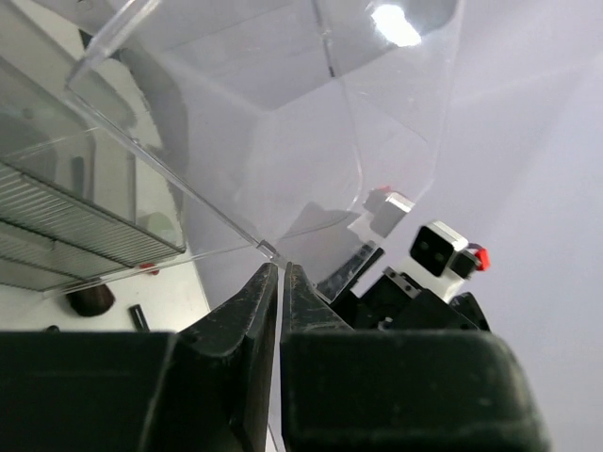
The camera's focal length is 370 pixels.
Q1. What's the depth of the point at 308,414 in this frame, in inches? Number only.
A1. 1.2

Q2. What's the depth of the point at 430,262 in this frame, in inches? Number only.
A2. 14.0

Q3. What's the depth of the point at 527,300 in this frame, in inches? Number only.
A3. 24.4

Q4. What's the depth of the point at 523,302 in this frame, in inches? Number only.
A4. 24.4

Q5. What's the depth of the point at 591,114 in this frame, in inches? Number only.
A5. 23.0

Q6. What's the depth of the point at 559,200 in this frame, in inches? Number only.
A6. 23.7

